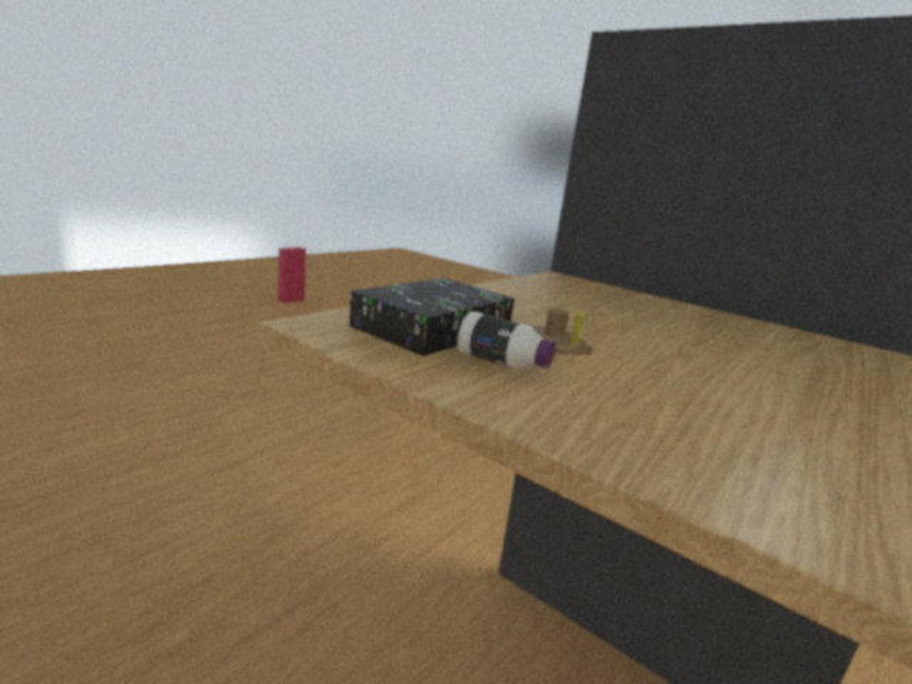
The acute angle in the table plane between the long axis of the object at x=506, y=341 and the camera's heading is 63 deg.
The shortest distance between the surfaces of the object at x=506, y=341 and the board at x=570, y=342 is 2.0 in.
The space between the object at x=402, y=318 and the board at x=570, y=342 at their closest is 0.6 in.
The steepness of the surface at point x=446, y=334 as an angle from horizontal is 90 deg.
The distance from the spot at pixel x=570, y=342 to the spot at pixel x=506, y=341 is 5.5 in.
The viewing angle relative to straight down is 71 deg.
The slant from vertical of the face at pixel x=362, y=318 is 0 deg.
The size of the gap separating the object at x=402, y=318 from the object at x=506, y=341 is 0.6 in.
